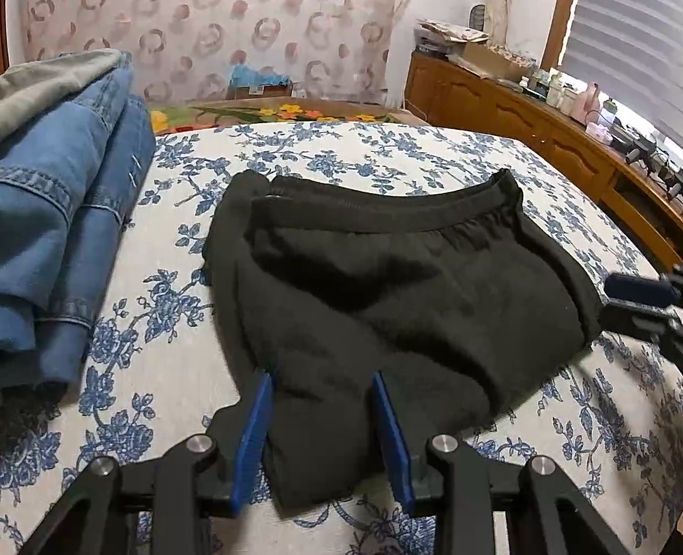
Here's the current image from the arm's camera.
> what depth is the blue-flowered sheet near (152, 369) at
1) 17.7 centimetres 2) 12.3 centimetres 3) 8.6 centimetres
2) 12.3 centimetres
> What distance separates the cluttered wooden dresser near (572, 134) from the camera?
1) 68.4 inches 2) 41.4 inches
2) 41.4 inches
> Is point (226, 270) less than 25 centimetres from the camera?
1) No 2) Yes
2) Yes
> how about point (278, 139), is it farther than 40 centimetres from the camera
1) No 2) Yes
1) No
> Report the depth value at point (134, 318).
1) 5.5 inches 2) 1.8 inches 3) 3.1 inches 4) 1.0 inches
1) 5.5 inches
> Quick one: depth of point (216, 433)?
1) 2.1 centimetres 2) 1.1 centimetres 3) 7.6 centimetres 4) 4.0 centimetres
3) 7.6 centimetres
